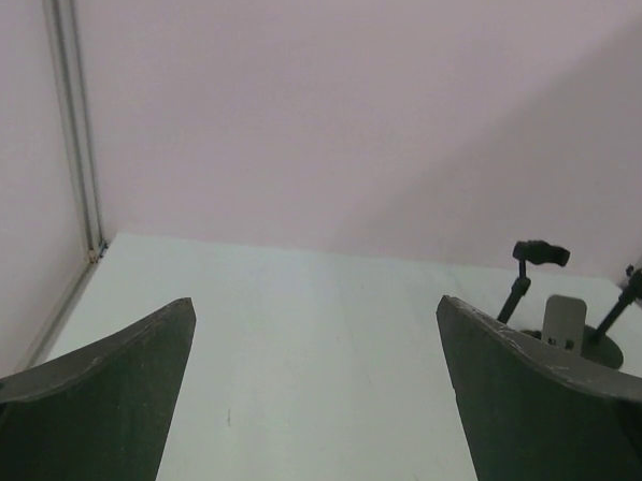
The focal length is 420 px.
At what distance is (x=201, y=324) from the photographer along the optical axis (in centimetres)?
63.6

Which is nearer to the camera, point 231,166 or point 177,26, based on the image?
point 177,26

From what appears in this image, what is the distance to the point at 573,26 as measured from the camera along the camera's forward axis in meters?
0.667

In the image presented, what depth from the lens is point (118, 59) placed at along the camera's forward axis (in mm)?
630

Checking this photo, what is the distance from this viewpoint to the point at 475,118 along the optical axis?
738mm

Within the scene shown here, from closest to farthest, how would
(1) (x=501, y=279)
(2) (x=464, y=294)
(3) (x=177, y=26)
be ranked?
(3) (x=177, y=26)
(2) (x=464, y=294)
(1) (x=501, y=279)

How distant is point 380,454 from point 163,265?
47.2 cm

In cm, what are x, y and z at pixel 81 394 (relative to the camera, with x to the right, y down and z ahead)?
(-4.6, 3.0, 7.9)

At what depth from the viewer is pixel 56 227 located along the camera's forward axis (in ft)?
2.138

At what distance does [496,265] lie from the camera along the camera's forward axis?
3.062 ft

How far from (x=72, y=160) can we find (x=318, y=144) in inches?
15.97

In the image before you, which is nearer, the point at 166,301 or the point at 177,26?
the point at 177,26

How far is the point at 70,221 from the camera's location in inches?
27.51

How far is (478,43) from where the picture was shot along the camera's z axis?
0.668 metres

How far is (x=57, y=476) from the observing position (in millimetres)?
72

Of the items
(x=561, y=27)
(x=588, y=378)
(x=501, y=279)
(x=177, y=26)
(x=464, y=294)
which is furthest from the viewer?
(x=501, y=279)

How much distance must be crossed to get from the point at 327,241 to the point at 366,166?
0.173 meters

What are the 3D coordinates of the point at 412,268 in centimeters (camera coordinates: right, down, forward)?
(19.0, 6.0, 87.4)

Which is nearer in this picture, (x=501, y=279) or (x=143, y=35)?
(x=143, y=35)

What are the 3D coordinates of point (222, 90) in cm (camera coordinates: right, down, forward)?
(-15.7, -23.8, 67.0)

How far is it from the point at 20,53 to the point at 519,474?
0.663 meters

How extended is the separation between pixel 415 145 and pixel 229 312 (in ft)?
1.425

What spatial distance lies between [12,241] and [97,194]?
0.229m
